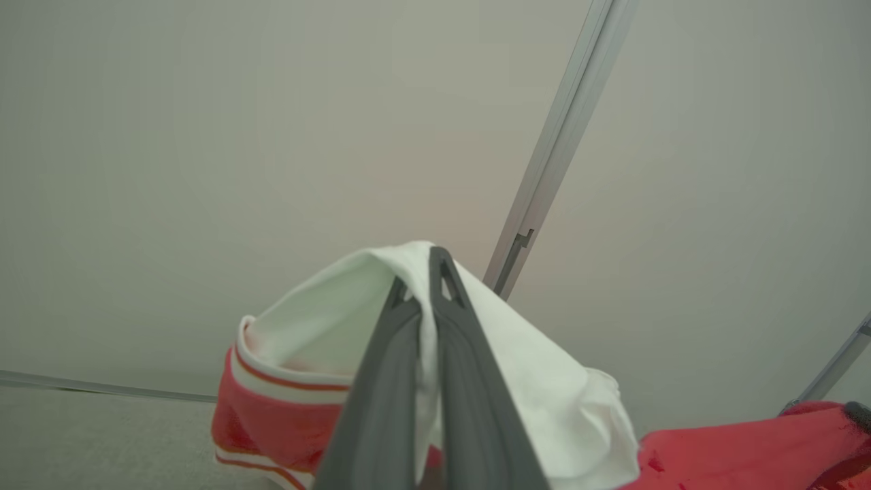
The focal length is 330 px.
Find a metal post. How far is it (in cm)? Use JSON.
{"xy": [558, 150], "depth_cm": 47.3}
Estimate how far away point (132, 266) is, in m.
0.475
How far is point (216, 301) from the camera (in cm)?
51.7
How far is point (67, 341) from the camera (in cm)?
47.9
